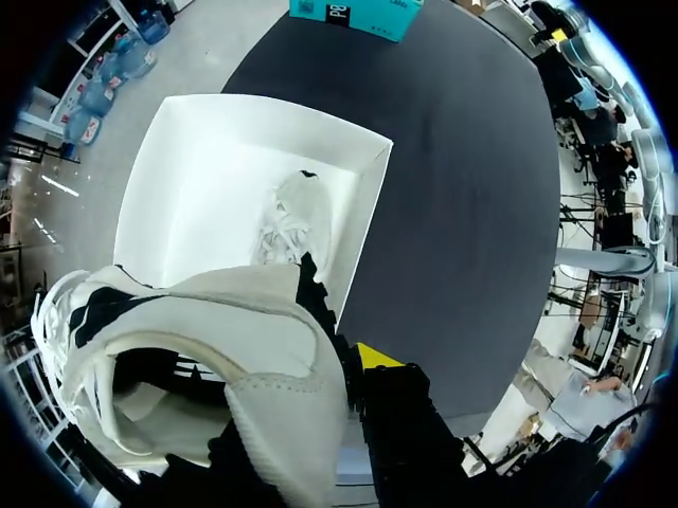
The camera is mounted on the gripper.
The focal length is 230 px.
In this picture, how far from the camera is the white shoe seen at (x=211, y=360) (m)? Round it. 0.06 m
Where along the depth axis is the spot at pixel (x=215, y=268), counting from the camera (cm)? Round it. 33 cm
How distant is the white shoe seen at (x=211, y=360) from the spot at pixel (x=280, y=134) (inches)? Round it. 12 in
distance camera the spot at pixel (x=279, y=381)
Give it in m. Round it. 0.06 m
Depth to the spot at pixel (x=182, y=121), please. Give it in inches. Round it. 9 in
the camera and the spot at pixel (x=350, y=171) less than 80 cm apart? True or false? true
